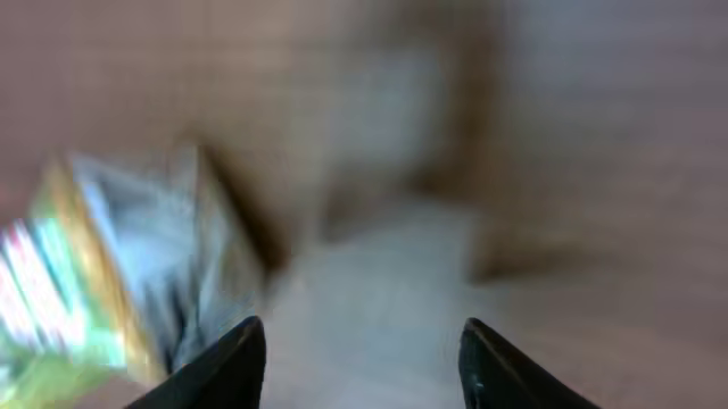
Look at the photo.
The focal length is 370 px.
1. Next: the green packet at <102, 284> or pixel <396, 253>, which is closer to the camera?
pixel <396, 253>
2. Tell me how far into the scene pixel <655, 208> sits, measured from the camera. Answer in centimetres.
9.4 centimetres
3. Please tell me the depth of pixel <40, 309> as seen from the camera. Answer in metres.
0.155 metres
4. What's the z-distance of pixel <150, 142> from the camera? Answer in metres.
0.120 metres
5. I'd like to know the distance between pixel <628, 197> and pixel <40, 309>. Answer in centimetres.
21.9 centimetres
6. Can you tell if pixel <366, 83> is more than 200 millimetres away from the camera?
no
